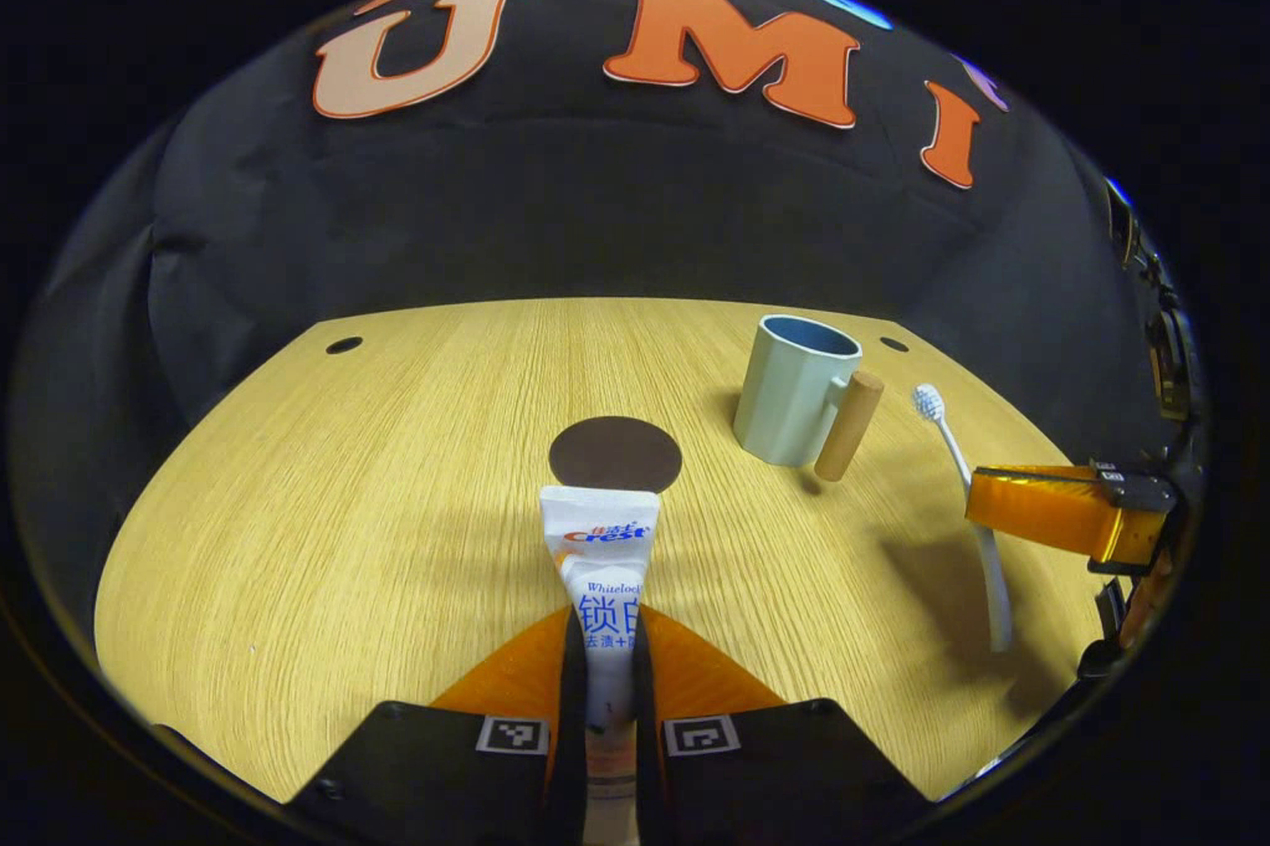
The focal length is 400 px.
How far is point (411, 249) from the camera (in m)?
0.42
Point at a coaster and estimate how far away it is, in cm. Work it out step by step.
Pixel: (615, 454)
Opposite edges: (550, 447), (681, 458)
Size in pixels = √((681 - 550)² + (458 - 447)²) = 131 px
Actual size ≈ 8.9 cm
Distance = focal length × actual size / size in pixels = 400 × 8.9 / 131 = 27.2 cm
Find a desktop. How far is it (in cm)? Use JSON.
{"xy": [331, 533], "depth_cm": 19.9}
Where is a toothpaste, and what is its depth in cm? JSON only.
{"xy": [602, 563], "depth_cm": 13.7}
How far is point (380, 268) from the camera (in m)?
0.43
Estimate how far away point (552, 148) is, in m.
0.34
